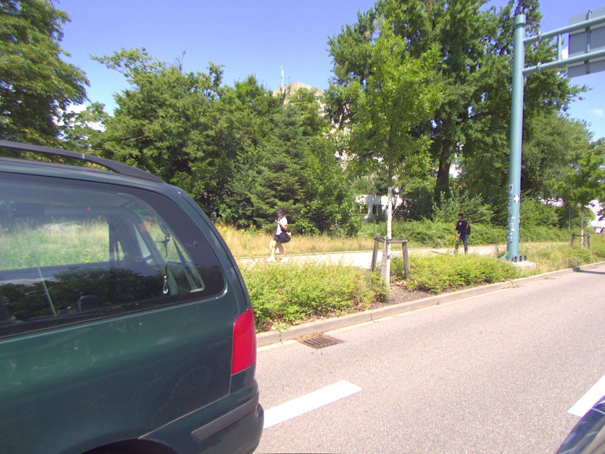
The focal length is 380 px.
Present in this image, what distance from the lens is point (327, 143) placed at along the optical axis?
8041 millimetres

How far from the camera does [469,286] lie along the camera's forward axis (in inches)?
338

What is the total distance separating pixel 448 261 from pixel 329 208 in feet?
29.9

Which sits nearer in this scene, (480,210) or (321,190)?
(321,190)

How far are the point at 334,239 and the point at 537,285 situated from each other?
8189 mm

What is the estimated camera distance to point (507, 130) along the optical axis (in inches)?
880

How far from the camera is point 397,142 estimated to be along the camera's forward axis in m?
8.00

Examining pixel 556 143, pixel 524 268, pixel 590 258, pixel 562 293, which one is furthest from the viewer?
pixel 556 143

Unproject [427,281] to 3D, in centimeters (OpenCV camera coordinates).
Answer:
(257, 107, 771)

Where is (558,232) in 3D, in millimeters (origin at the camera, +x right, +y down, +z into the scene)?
(21360, 451, 31324)

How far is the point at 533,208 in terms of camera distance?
93.2 ft

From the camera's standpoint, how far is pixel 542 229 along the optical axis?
28215mm

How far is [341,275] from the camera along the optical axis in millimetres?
6736

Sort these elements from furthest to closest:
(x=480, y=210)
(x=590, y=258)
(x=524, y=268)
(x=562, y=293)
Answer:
(x=480, y=210) > (x=590, y=258) > (x=524, y=268) > (x=562, y=293)

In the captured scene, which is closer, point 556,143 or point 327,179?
point 327,179

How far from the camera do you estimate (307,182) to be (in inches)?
779

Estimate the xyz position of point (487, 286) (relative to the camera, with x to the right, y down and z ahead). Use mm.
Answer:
(4254, 1319, 8626)

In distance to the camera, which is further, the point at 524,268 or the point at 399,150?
the point at 524,268

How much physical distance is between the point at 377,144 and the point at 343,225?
35.3 feet

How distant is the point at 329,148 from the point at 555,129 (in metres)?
33.4

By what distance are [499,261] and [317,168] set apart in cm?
1027

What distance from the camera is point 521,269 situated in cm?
1038

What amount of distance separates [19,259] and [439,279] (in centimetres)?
767
